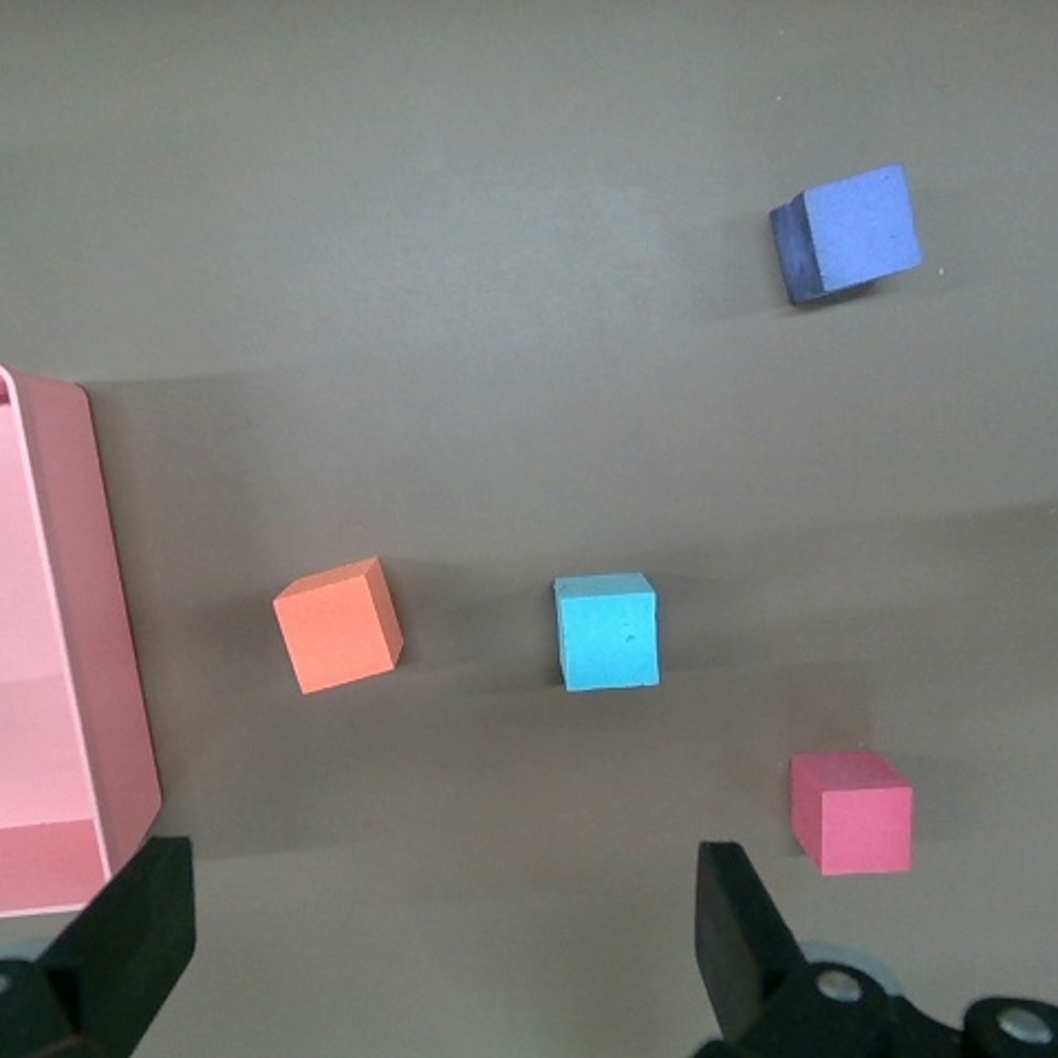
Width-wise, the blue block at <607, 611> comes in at 5.7cm.
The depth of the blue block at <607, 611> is 51.8cm.
